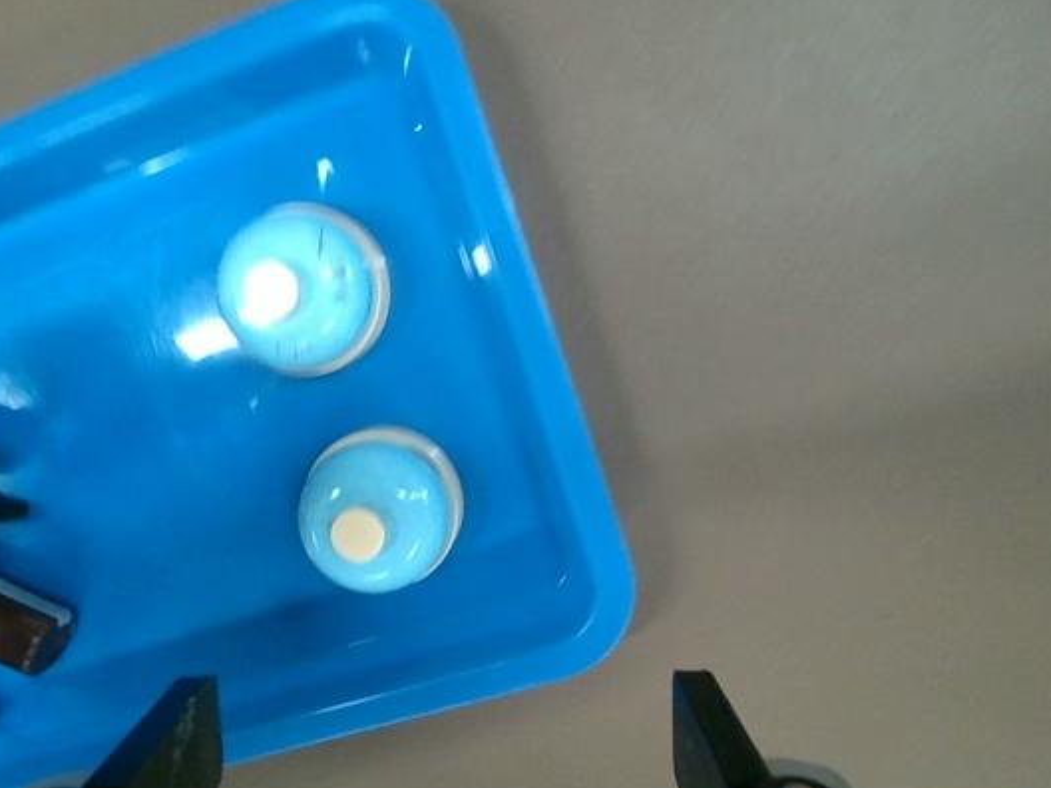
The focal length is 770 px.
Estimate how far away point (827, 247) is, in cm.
28.7
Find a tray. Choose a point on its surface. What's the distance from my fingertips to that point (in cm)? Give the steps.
Where the fingertips would meet: pixel (445, 687), depth ≈ 16.4 cm
Tray: pixel (38, 259), depth ≈ 32.2 cm
Ahead = object depth - fingertip depth = 32.2 - 16.4 = 15.8 cm
Right of the fingertips ≈ -18.2 cm
Down from the fingertips ≈ -12.2 cm
Distance = sqrt(ahead^2 + right^2 + down^2) = sqrt(15.8^2 + (-18.2)^2 + (-12.2)^2) = 27.0 cm
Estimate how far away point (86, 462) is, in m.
0.333
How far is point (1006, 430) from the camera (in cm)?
28.9
